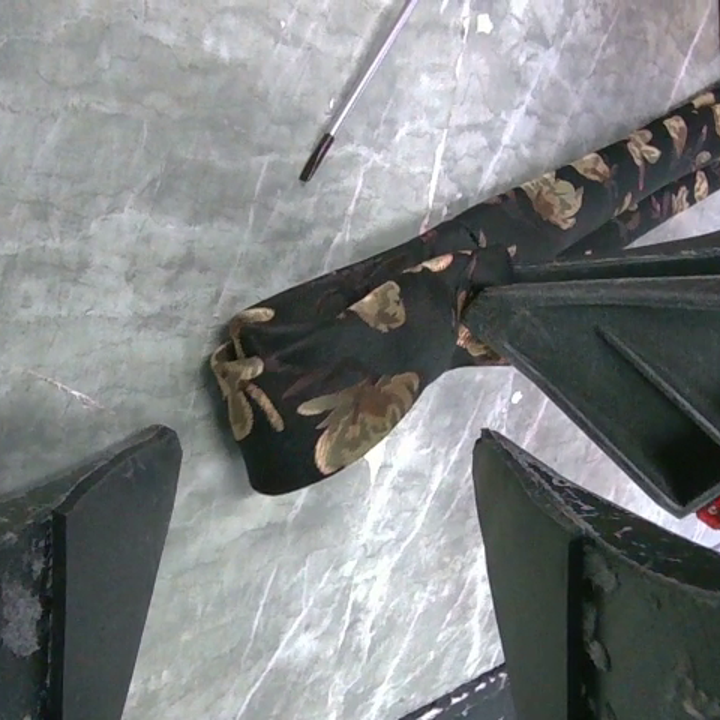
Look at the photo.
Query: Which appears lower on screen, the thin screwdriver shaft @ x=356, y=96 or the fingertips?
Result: the fingertips
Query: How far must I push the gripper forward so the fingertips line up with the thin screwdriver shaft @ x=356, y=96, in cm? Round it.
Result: 8 cm
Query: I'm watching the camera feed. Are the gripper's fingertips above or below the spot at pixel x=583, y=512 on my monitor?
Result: above
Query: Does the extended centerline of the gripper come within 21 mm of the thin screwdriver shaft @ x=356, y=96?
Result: nope
